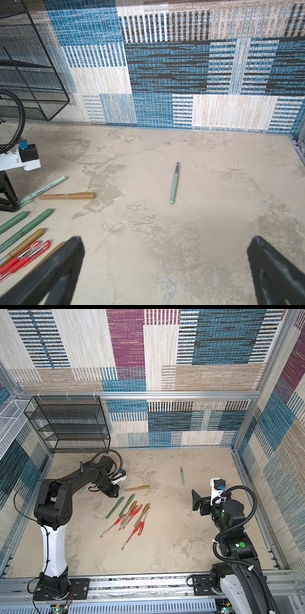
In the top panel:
Input: Let me know the depth of the uncapped mint barrel at (175, 185). (in centimetres)
Output: 42 centimetres.
Input: Which direction, left or right, aligns the end effector with the uncapped mint barrel at (175, 185)?
Output: Easy: right.
